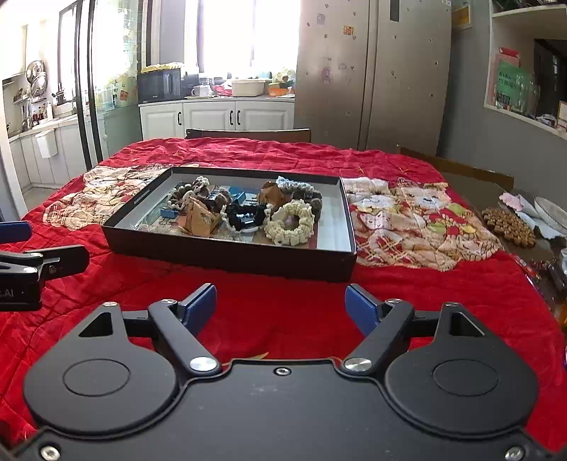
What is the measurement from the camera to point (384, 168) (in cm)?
60.2

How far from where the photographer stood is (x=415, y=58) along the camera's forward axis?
45.74 inches

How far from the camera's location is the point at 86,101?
1418 millimetres

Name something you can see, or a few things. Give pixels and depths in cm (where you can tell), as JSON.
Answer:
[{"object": "plate", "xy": [553, 209]}, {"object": "shallow black box", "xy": [230, 256], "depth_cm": 28.6}, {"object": "brown beaded mat", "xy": [508, 222], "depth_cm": 43.1}]

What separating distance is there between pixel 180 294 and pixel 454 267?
0.35m

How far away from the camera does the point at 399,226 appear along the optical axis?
389 millimetres

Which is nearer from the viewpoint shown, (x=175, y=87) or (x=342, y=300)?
(x=342, y=300)

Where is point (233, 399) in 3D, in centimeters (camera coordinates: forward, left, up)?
(4.4, 1.0, -3.6)

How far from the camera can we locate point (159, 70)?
1.74m

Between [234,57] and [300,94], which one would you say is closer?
[300,94]

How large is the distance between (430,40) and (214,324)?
170.8cm

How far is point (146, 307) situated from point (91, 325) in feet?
0.66

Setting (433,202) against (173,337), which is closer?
(173,337)

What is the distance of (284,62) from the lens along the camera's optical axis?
199.7 cm

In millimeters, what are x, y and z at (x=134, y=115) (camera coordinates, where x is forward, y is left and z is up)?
(1991, 1335, 975)

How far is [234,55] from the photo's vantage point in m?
2.04

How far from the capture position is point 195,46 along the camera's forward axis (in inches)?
77.91

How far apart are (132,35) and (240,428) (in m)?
2.74
